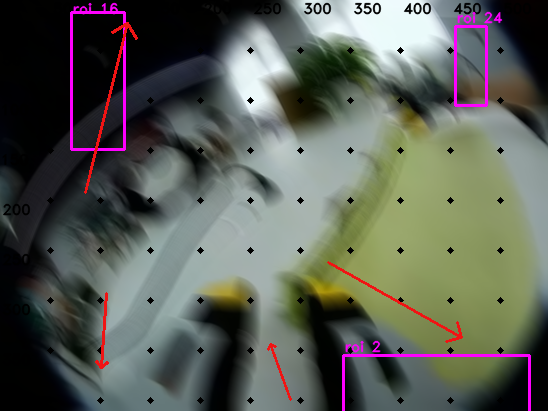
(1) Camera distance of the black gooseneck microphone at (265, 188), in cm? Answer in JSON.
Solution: {"estimate_cm": 31.1}
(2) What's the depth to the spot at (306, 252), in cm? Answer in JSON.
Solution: {"estimate_cm": 16.5}
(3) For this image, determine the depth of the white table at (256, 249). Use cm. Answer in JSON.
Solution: {"estimate_cm": 20.2}
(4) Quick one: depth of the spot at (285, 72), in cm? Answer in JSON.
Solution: {"estimate_cm": 242.0}
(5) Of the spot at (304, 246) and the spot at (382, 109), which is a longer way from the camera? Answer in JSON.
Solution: {"estimate": "spot at (382, 109)"}
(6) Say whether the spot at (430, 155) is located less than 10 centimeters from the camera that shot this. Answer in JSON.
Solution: {"estimate": false}
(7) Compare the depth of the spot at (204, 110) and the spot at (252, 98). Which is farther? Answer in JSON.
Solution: {"estimate": "spot at (204, 110)"}
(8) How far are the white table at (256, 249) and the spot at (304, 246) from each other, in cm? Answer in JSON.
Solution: {"estimate_cm": 6.0}
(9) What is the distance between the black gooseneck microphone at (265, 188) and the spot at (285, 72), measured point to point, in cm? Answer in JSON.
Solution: {"estimate_cm": 301.6}
